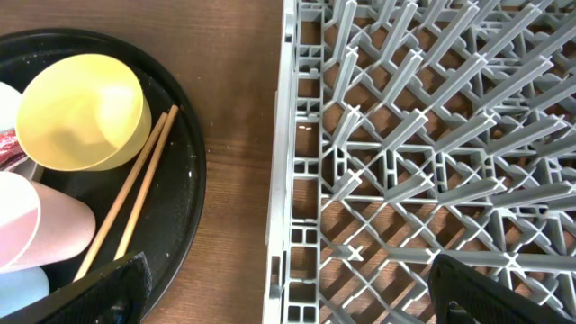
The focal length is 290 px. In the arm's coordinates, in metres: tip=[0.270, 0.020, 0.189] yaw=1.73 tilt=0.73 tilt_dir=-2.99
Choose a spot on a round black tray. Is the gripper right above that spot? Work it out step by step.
Round black tray: pixel (32, 49)
Going straight down, the gripper lands at: (285, 260)
Error right in the image ≈ -0.300 m
Error up in the image ≈ 0.232 m
Image right, in the arm's axes = (cos(yaw), sin(yaw)) = (cos(1.73), sin(1.73)) = (-0.159, 0.987)
Image up, in the arm's axes = (-sin(yaw), cos(yaw)) = (-0.987, -0.159)
Move = error right × image right + error up × image up = -0.300 × (-0.159, 0.987) + 0.232 × (-0.987, -0.159) = (-0.181, -0.333) m
Target = tip + move = (0.270, 0.020) + (-0.181, -0.333) = (0.089, -0.313) m
Distance to move = √((-0.181)² + (-0.333)²) = 0.379 m
Lined up (within 0.02 m)? 0.379 ≥ 0.02, so no
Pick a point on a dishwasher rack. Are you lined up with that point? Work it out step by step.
Dishwasher rack: pixel (446, 189)
Going straight down, the gripper lands at: (285, 260)
Error right in the image ≈ 0.159 m
Error up in the image ≈ 0.066 m
Image right, in the arm's axes = (cos(yaw), sin(yaw)) = (cos(1.73), sin(1.73)) = (-0.159, 0.987)
Image up, in the arm's axes = (-sin(yaw), cos(yaw)) = (-0.987, -0.159)
Move = error right × image right + error up × image up = 0.159 × (-0.159, 0.987) + 0.066 × (-0.987, -0.159) = (-0.090, 0.146) m
Target = tip + move = (0.270, 0.020) + (-0.090, 0.146) = (0.180, 0.166) m
Distance to move = √((-0.090)² + 0.146²) = 0.172 m
Lined up (within 0.02 m)? 0.172 ≥ 0.02, so no
